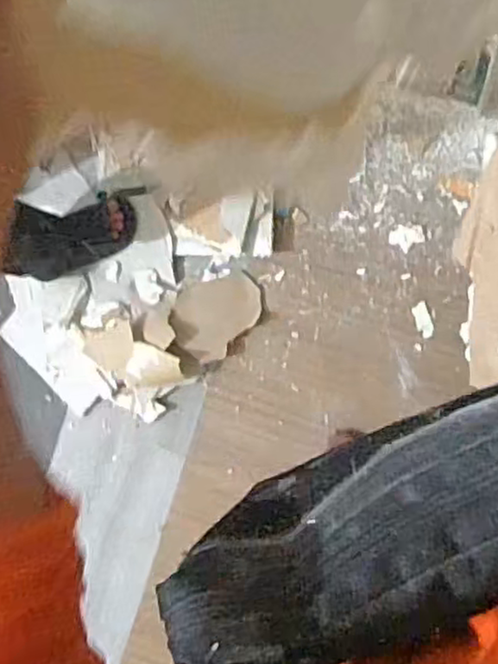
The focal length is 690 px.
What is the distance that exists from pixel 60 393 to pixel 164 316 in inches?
11.93

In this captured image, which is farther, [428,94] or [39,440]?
[39,440]

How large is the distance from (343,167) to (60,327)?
0.712m

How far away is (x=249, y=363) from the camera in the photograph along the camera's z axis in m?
1.500

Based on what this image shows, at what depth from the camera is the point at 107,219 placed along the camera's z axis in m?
1.531

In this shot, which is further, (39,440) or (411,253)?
(39,440)

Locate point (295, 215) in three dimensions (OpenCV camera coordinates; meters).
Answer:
(0.101, -0.250, 1.468)

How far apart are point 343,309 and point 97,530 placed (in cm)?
73.8

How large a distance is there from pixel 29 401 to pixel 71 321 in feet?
0.658

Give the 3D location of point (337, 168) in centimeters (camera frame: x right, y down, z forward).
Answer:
(18.9, -34.5, 144.3)

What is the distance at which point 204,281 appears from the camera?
1.503m

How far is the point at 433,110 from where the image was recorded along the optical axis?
1.370 meters

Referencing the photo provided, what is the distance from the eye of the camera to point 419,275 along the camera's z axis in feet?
4.657

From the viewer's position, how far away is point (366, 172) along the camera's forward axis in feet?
4.706

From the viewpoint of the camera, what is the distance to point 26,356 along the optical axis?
5.120ft

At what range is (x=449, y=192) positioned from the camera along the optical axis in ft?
4.489

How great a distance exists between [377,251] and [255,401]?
1.375 ft

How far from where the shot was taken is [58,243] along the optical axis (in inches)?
59.69

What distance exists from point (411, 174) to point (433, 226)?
0.117 meters

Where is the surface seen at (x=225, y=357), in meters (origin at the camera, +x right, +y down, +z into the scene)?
(-0.050, 0.056, 1.493)
